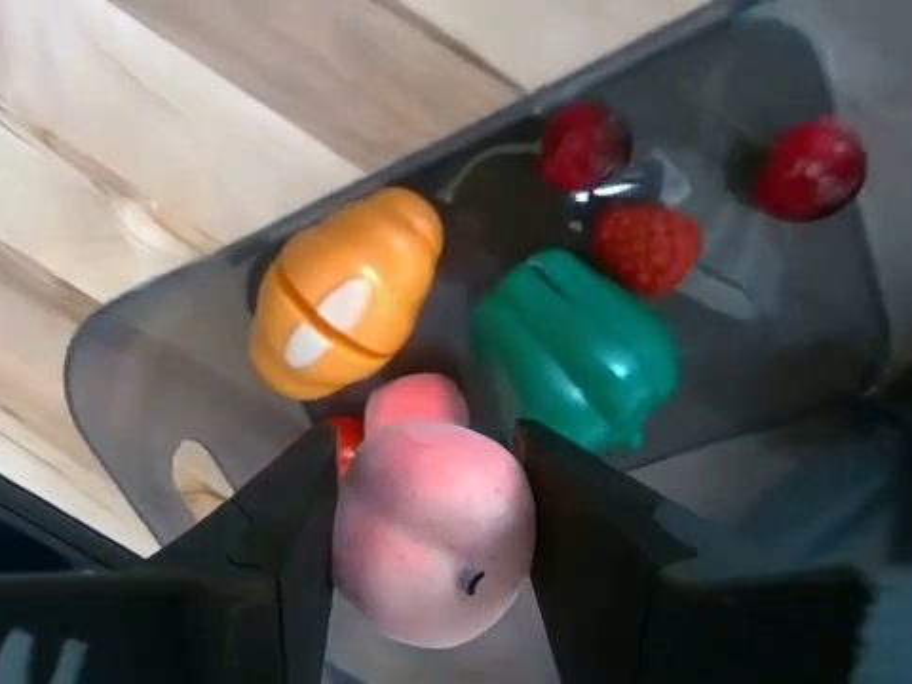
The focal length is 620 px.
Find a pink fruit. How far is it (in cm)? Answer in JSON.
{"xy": [436, 510], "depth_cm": 8.6}
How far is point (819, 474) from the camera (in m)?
0.20
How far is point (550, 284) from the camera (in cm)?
15.8
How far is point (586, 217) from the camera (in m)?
0.18
